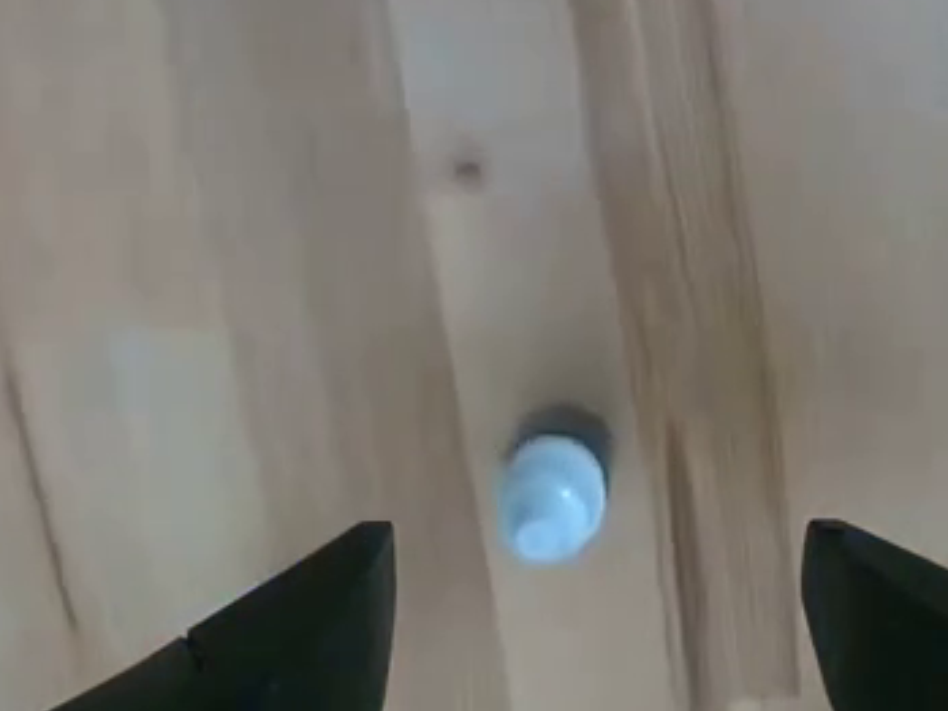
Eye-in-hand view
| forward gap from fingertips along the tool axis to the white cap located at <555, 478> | 25 millimetres |
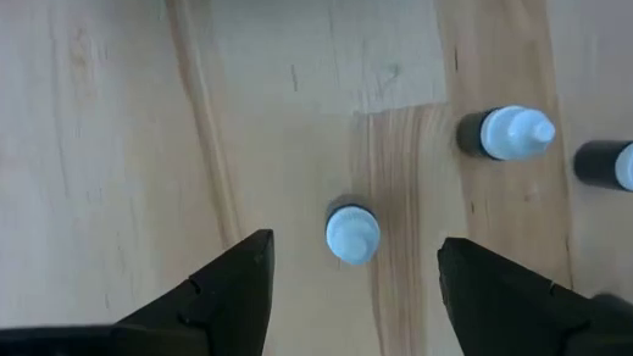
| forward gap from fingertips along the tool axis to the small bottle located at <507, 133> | 22 millimetres |
